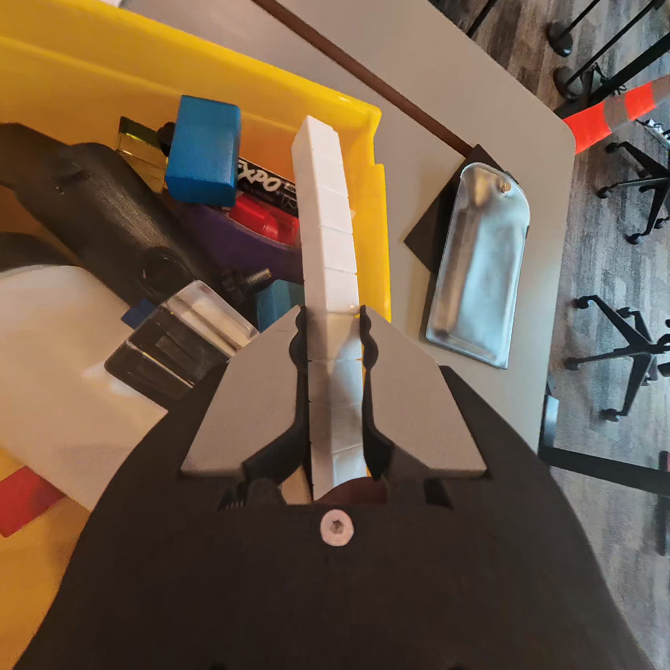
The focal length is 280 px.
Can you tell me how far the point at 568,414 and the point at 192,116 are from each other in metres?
1.886

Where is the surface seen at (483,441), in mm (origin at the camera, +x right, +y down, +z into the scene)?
(37, 26, 69)

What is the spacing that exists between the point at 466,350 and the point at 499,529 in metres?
0.250

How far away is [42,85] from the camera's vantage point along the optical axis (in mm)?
141

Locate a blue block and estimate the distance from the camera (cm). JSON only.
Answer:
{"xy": [203, 152], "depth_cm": 13.6}

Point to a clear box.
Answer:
[203,319]

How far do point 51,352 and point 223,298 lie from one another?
67mm

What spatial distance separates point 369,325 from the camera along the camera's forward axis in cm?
11.9

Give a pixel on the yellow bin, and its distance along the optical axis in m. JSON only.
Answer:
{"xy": [90, 65], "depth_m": 0.134}

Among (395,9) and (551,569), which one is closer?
(551,569)

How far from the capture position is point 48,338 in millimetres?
109

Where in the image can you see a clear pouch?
[478, 268]

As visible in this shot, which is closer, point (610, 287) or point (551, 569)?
point (551, 569)

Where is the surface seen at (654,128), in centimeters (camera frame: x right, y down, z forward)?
(246.2, -158.8, 216.6)

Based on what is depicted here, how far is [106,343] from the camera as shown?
11.8cm

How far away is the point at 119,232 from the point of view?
0.399 feet

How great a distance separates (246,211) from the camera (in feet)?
0.509

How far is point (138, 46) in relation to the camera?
0.129 m

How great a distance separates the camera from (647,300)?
73.13 inches

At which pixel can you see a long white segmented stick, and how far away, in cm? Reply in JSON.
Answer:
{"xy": [326, 217], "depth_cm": 13.2}

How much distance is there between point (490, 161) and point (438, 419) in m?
0.395
